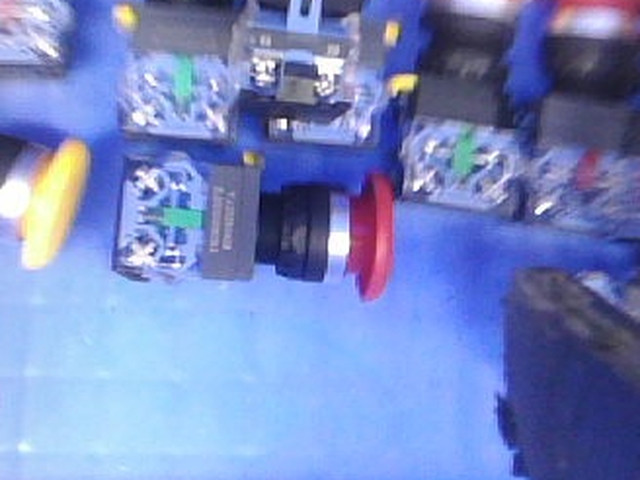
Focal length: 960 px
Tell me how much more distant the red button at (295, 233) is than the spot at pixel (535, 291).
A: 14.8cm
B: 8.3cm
A
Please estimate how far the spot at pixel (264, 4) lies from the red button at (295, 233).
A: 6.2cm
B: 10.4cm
A
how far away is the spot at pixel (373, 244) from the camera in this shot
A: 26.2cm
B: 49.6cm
A
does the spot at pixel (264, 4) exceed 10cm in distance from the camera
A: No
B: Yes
B
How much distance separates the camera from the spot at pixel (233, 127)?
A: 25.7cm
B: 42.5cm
A
